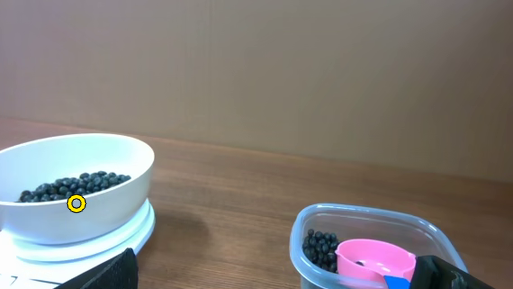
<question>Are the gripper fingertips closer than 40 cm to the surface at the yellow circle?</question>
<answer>yes</answer>
